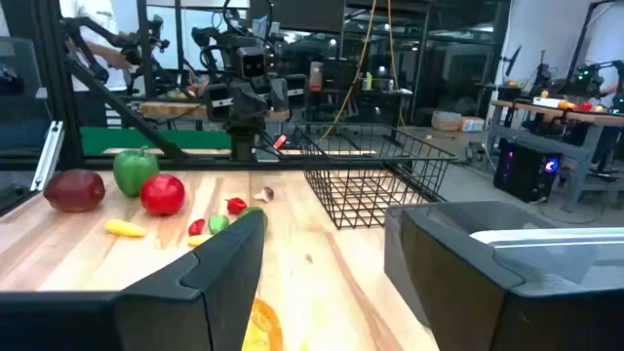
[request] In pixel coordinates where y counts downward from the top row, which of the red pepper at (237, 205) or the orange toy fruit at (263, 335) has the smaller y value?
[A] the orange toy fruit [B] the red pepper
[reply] [B] the red pepper
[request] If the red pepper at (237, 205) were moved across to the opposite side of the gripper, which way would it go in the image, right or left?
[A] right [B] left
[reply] [A] right
